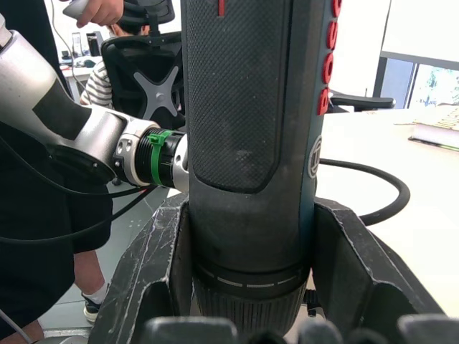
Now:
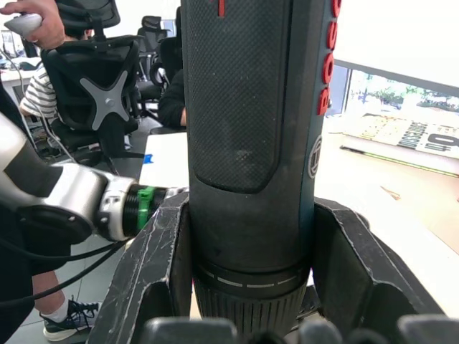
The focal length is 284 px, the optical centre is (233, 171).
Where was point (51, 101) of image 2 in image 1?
[107, 94]
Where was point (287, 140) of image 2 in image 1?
on the gripper
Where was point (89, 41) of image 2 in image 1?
[144, 36]
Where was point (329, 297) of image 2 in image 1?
on the gripper
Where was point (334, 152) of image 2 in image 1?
[401, 144]
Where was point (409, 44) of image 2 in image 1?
out of view
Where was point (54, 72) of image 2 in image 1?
[112, 66]
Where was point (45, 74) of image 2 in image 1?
[103, 68]
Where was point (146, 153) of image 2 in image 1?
hidden
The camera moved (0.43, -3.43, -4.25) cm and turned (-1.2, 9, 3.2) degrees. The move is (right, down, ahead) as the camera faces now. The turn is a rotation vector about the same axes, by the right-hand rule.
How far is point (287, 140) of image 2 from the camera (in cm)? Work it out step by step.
Same point in image 1: it moves with the camera, so can't triangulate
Estimated depth: about 6.3 cm
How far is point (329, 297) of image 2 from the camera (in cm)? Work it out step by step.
Same point in image 1: it moves with the camera, so can't triangulate
Estimated depth: about 7.5 cm
